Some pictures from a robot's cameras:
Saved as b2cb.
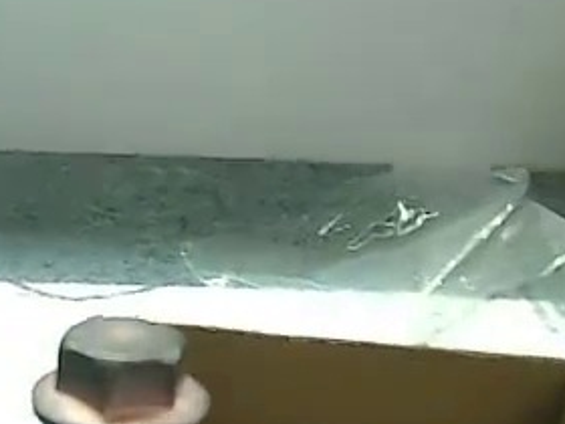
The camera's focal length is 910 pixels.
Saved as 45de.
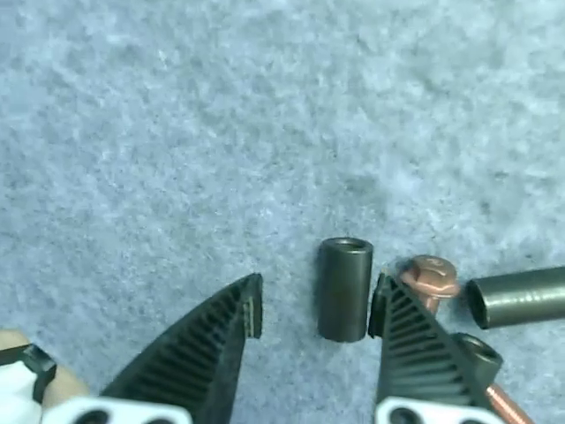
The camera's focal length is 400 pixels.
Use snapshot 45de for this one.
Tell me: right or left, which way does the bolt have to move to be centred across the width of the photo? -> left
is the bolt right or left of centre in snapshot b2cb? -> left
